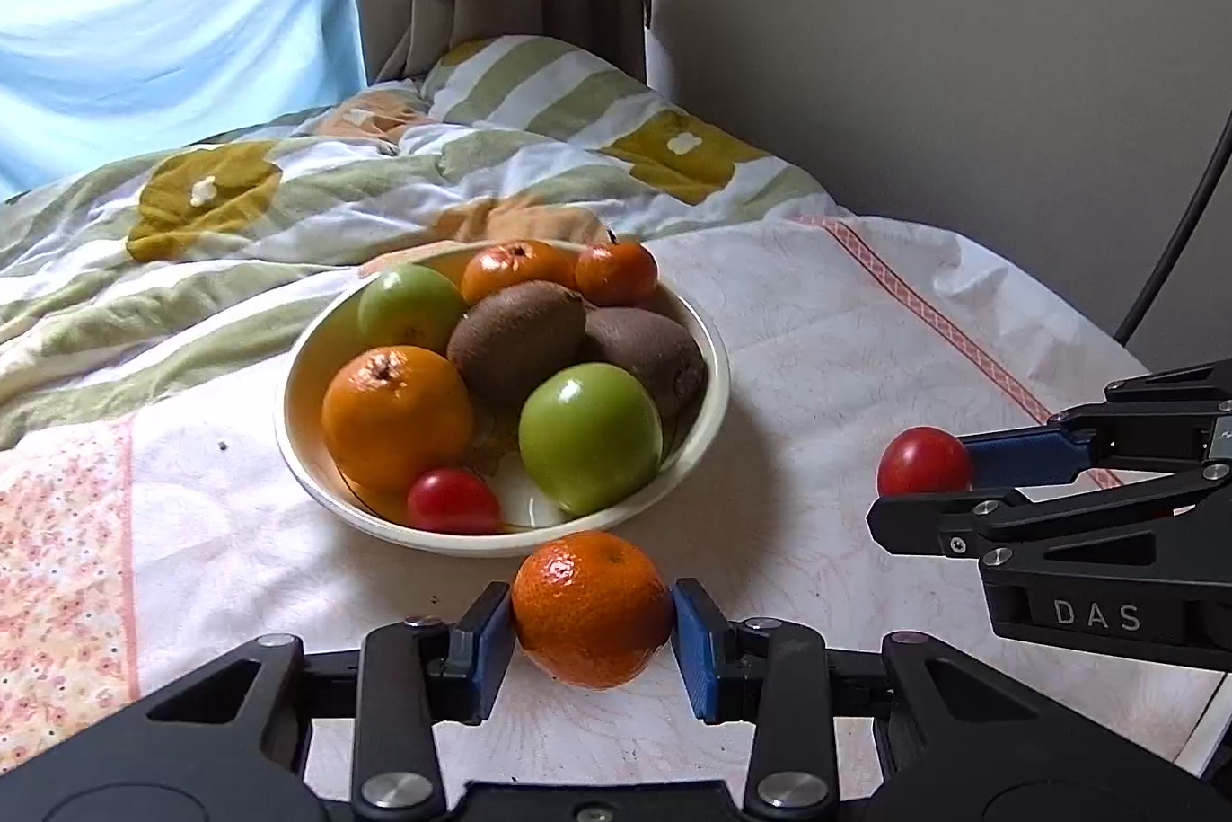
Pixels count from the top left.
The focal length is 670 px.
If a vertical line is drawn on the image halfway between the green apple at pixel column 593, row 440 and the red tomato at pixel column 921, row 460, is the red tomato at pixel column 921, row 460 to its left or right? right
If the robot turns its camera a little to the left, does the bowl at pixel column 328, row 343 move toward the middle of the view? yes
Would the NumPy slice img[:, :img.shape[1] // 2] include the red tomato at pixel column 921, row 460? no
